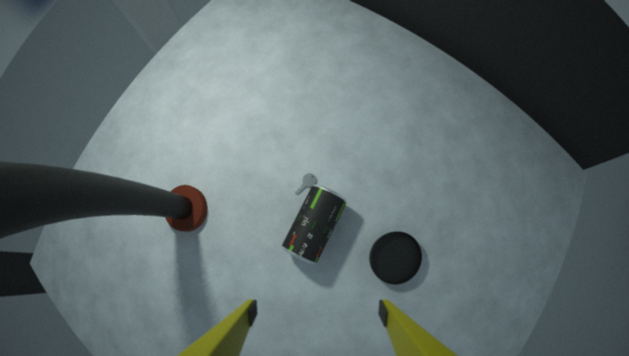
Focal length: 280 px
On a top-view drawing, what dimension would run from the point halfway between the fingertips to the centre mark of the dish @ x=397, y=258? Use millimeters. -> 139 mm
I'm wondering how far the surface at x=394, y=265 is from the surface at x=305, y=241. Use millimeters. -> 176 mm
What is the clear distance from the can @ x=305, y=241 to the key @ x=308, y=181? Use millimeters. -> 14 mm
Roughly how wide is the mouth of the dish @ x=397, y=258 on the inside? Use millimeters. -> 93 mm
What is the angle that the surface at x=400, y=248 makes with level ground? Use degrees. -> 0°
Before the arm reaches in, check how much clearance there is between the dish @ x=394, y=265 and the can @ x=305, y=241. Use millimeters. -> 77 mm
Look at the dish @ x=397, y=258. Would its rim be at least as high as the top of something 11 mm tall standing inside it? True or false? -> true
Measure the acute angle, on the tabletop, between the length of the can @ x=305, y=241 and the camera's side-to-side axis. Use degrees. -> 64°
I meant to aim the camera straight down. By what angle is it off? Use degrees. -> 13°
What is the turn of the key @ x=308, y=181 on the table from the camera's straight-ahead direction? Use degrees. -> 33°
